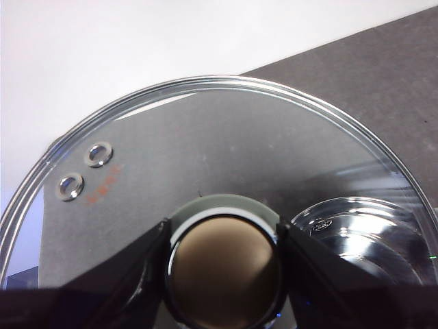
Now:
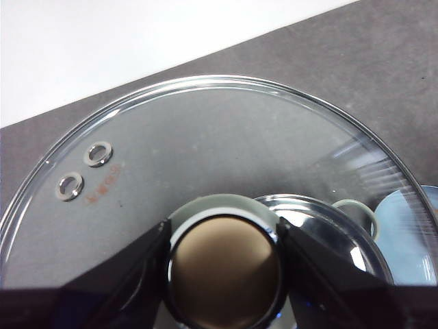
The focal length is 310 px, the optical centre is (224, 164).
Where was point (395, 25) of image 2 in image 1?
out of view
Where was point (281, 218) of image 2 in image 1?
moved
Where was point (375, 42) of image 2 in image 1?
out of view
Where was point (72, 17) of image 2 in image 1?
[171, 23]
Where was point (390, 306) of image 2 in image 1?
on the gripper
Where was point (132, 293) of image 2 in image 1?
on the gripper
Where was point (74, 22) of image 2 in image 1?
[172, 27]
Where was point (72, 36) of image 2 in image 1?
[169, 40]
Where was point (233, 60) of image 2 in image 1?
[315, 62]
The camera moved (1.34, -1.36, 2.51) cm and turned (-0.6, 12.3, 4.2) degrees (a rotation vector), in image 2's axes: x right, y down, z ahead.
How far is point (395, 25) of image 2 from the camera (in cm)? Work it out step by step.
Same point in image 1: out of view, so can't triangulate
Depth by eye ≈ 74.1 cm
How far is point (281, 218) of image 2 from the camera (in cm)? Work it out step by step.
Same point in image 1: it moved, so can't triangulate
Depth by eye ≈ 12.9 cm
